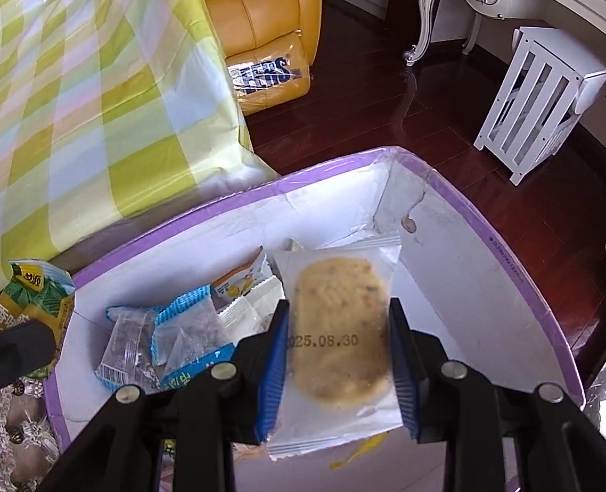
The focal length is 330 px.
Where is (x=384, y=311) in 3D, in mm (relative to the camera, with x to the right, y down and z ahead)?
(27, 22, 107)

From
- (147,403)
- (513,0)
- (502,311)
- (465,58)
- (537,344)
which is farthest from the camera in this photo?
(465,58)

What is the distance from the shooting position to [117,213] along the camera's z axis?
19.0 centimetres

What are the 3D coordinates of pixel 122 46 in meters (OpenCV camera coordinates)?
(-0.201, -0.207, 0.264)

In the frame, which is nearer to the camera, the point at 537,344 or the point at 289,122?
the point at 537,344

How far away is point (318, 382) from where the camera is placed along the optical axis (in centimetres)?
9.9

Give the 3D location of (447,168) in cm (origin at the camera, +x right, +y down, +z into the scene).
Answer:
(47.1, -25.2, 98.1)

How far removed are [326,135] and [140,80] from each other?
865 mm

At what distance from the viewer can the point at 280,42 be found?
872mm

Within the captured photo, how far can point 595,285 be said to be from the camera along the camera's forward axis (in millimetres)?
748

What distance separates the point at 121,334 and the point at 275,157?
33.89 inches

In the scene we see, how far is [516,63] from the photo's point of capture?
686mm

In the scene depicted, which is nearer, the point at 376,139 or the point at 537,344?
the point at 537,344

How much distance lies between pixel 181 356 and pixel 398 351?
15.1 centimetres

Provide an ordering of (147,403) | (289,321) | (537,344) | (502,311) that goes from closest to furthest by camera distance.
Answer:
(147,403), (289,321), (537,344), (502,311)

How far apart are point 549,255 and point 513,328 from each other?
0.87 meters

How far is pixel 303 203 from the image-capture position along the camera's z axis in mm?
246

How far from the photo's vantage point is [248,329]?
0.23 m

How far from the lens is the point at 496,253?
197 millimetres

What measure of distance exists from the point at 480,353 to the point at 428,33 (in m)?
1.38

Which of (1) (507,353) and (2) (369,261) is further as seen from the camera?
(1) (507,353)

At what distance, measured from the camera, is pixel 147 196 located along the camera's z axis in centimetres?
19.6

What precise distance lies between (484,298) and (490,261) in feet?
0.12
